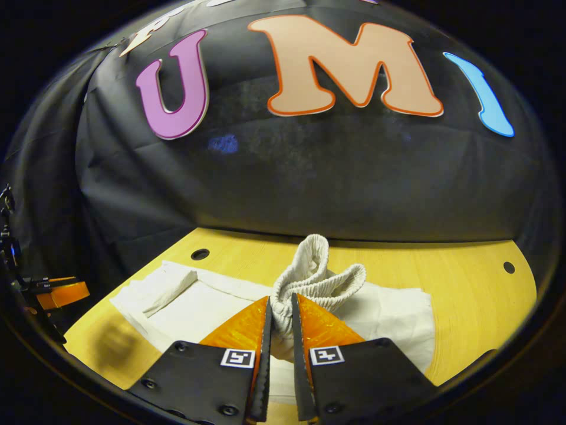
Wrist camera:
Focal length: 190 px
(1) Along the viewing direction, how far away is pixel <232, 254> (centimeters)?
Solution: 44.3 centimetres
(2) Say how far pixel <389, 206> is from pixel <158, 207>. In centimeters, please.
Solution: 78.4 centimetres
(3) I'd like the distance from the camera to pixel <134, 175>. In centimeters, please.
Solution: 53.7 centimetres
